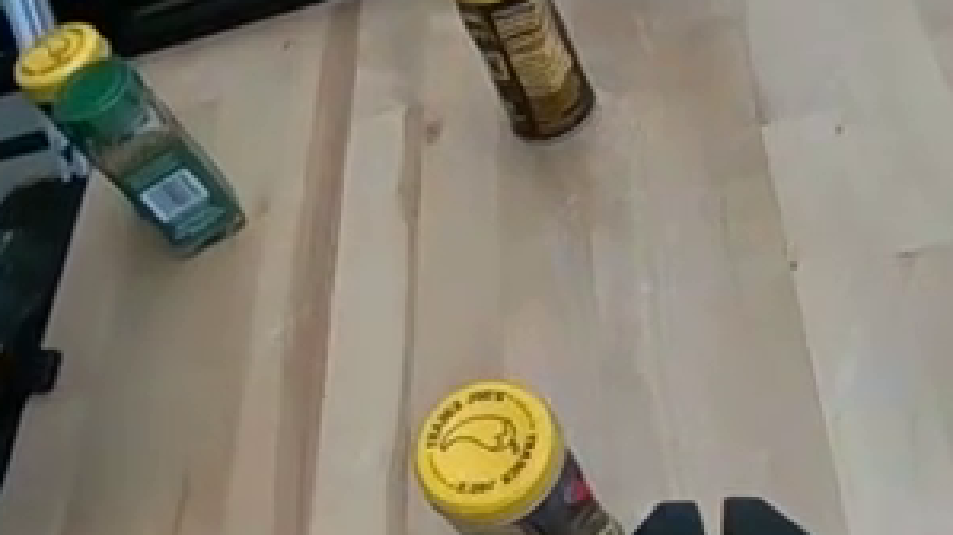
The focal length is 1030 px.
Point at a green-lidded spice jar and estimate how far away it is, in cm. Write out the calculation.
Pixel: (116, 122)
Endpoints: (75, 73), (217, 241)
Apparent size = sqrt((217 - 75)^2 + (241 - 73)^2) = 220 px
Actual size ≈ 11.2 cm
Distance from the camera = focal length * actual size / apparent size = 1030 * 11.2 / 220 = 52.4 cm
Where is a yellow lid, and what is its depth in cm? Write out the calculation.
Pixel: (486, 460)
Endpoints: (415, 453), (559, 453)
Apparent size = 559 - 415 = 144 px
Actual size ≈ 4.9 cm
Distance from the camera = focal length * actual size / apparent size = 1030 * 4.9 / 144 = 35.0 cm
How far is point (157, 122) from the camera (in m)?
0.53
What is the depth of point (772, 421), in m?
0.44
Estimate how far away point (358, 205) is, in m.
0.57
